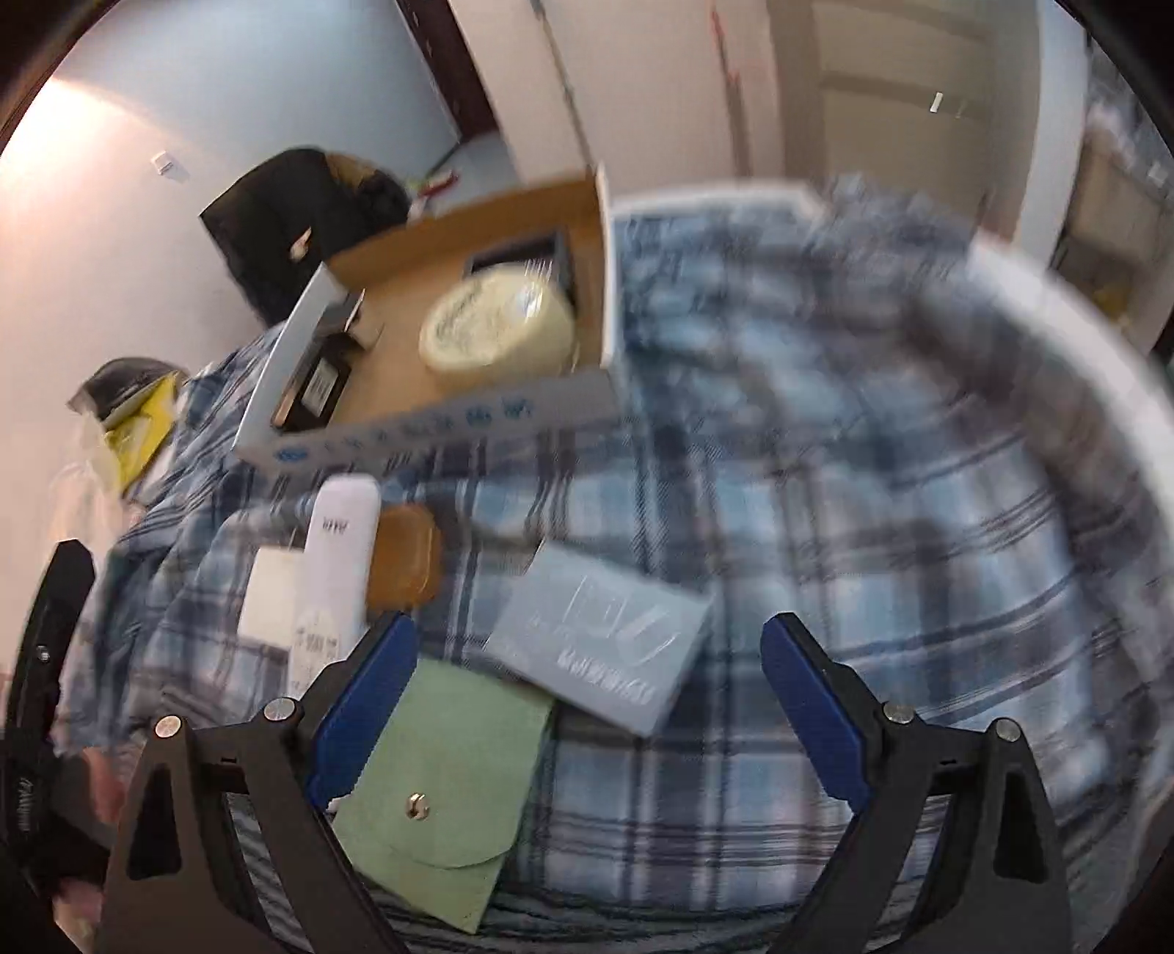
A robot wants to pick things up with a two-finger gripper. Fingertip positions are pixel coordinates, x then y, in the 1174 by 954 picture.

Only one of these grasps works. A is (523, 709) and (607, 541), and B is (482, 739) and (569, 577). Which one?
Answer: A

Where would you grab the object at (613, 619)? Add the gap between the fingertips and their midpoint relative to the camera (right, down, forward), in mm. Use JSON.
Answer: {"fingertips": [[558, 727], [643, 554]], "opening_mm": 70, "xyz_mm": [6, 52, 152]}

